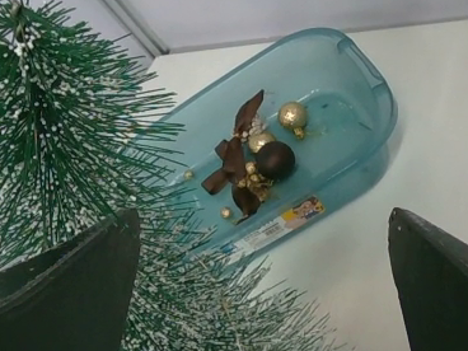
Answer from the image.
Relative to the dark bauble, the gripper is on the left.
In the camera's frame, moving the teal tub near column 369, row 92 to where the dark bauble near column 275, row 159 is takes 10 centimeters to the left, 7 centimeters down and 6 centimeters forward.
